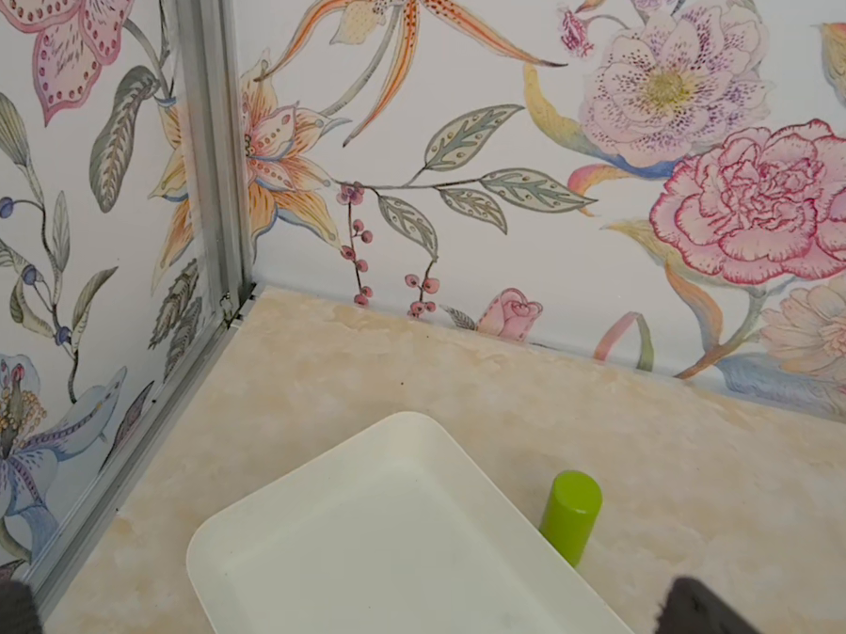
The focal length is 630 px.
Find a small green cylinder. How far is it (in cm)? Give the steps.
Position in the image: (577, 498)
Opposite edges: (556, 549), (585, 474)
Size in pixels = sqrt((585 - 556)^2 + (549 - 474)^2) = 80 px
True size: about 4.7 cm
Depth = focal length * true size / size in pixels = 630 * 4.7 / 80 = 37.0 cm
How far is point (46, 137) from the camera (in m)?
0.39
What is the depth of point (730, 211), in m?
0.48
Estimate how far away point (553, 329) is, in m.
0.59
